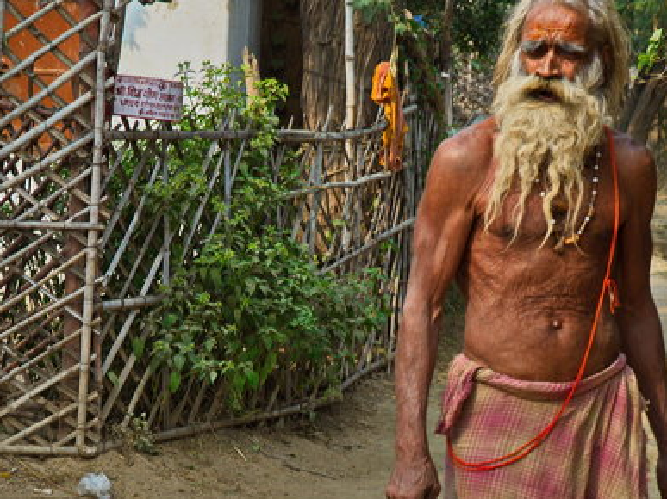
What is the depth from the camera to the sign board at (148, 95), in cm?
664.8
